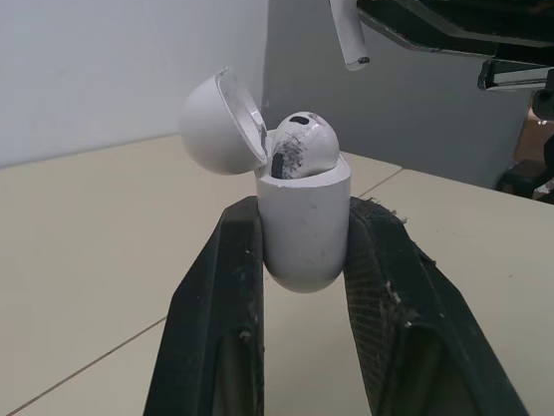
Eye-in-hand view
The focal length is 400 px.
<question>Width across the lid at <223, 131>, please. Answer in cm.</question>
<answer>1.7 cm</answer>
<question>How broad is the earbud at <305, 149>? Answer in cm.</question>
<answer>1.3 cm</answer>
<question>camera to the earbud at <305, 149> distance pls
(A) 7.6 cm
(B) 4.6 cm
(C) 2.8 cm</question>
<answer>A</answer>
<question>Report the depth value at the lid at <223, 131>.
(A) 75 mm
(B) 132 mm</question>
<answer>A</answer>
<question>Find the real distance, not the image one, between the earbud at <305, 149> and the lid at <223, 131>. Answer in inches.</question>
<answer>0.6 in</answer>
